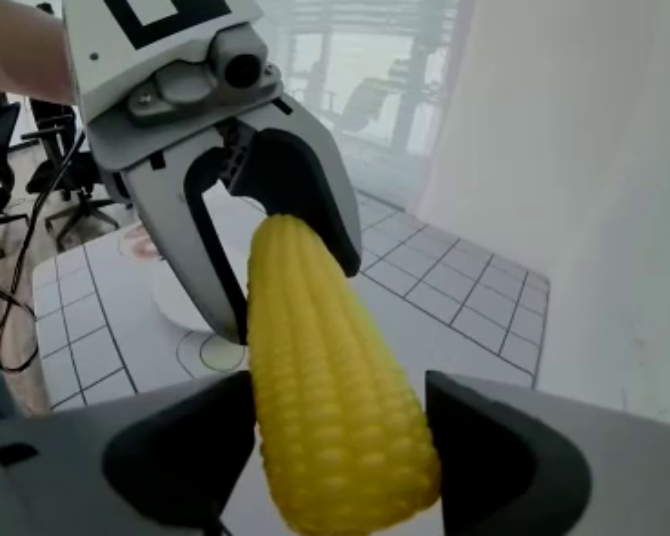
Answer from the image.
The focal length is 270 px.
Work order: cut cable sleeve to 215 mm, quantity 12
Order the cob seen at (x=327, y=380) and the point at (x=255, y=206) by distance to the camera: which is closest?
cob seen at (x=327, y=380)
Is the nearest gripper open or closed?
Its jaws are open, with one on either side of the yellow object.
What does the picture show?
A yellow corn cob is between the jaws of the near gripper, while a second grey and black gripper reaches its far end.
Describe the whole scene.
Two grippers with black pads meet at a yellow corn cob above a white table marked with dark grid lines. A pale wall and a sheer curtain over a window are behind the table. Black office chairs and dark cables can be seen on the left.
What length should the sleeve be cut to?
The sleeve should be cut to 215 mm.
